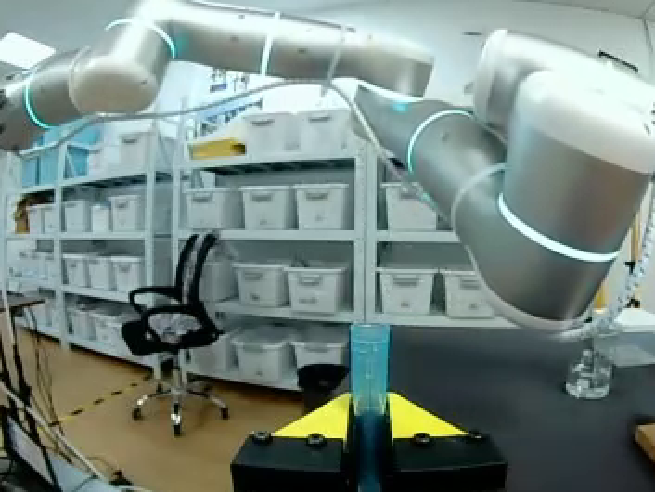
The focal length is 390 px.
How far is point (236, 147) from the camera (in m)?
2.126
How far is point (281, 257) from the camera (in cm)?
242.1
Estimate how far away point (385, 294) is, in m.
1.945
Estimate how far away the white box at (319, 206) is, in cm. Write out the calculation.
Physical span ≈ 28.5 cm
Edges: (297, 206), (351, 206)
Span in pixels = 351 - 297 = 54 px
Depth = focal length · physical span / span in pixels = 390 · 28.5 / 54 = 205.8 cm
